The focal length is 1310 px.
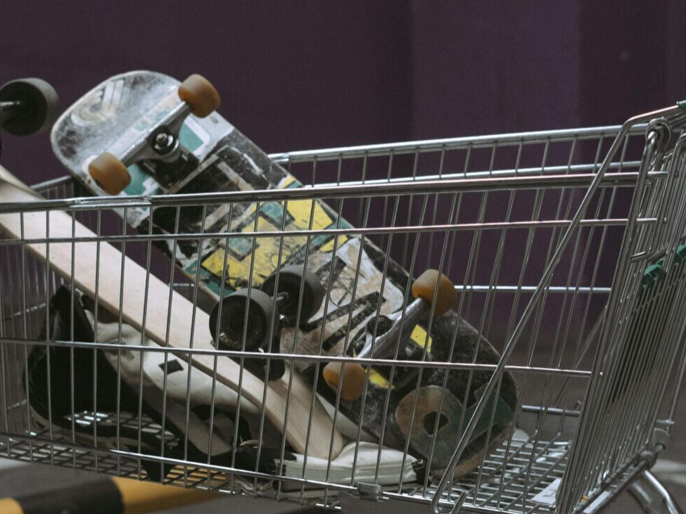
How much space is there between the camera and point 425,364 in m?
1.45

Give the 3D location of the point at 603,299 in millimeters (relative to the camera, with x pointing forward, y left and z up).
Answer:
(4958, -984, -162)

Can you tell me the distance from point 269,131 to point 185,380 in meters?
3.98

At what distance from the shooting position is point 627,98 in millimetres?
4891

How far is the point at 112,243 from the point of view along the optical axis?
1.86 m

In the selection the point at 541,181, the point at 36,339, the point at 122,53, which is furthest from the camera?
the point at 122,53

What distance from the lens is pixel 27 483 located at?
3184mm

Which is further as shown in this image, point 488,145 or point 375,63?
point 375,63

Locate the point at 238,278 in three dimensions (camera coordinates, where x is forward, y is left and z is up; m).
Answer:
(1.87, 0.15, -0.03)

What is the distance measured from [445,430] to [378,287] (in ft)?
1.01

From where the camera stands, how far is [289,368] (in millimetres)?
1697

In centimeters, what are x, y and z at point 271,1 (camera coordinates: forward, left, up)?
(560, 31, 110)

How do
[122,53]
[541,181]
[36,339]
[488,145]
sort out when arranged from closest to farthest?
1. [541,181]
2. [36,339]
3. [488,145]
4. [122,53]

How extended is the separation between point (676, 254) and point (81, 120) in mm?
912

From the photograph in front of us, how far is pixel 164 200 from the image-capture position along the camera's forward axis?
1.53 meters

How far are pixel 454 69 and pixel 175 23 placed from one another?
4.14 feet

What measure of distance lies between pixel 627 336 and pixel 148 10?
14.6 ft

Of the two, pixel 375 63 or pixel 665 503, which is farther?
pixel 375 63

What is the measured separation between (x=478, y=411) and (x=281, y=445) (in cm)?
38

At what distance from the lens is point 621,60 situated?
16.0 feet

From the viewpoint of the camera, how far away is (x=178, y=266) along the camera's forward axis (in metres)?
1.96

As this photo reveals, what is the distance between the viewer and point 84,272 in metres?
1.77

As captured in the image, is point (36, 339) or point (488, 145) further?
point (488, 145)
